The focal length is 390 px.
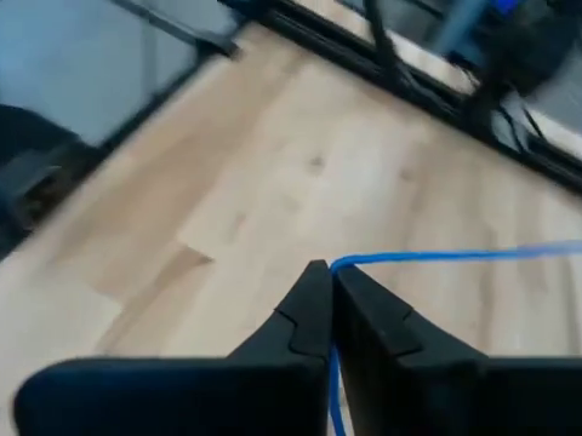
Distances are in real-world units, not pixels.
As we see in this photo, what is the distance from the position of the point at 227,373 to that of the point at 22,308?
322 millimetres

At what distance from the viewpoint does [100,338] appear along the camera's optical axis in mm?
291

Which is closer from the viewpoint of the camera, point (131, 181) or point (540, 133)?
point (131, 181)

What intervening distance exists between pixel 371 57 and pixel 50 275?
1.691 ft

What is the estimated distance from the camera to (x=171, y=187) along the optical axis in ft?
1.247

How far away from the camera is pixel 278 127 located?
464 mm

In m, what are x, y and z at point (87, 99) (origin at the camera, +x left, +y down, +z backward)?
(0.215, -0.125, -0.412)

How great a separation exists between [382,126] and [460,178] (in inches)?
4.83

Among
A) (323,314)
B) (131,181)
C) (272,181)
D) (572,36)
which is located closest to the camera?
(323,314)

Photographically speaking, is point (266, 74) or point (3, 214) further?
point (266, 74)

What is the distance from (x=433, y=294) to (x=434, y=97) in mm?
316

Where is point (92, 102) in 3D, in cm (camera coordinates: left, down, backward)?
(20.9, -12.2, -41.1)

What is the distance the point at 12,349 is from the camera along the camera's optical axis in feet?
0.892

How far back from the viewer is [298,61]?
1.791 ft

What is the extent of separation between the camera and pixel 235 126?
44.6cm

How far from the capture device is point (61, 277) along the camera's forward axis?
307mm

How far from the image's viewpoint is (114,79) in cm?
43.8
